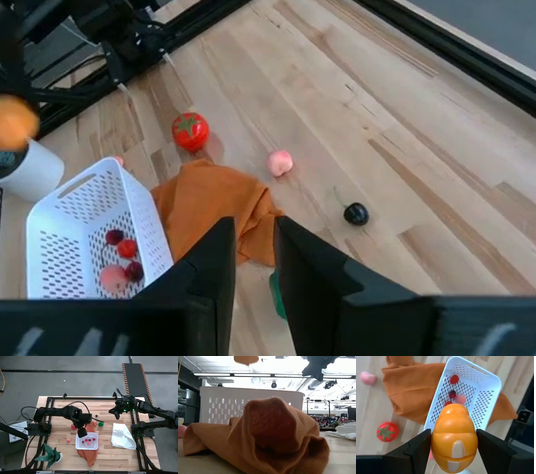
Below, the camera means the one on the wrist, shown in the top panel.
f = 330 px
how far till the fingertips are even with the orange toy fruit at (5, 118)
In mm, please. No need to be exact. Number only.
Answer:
158
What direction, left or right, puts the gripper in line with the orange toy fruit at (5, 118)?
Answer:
left
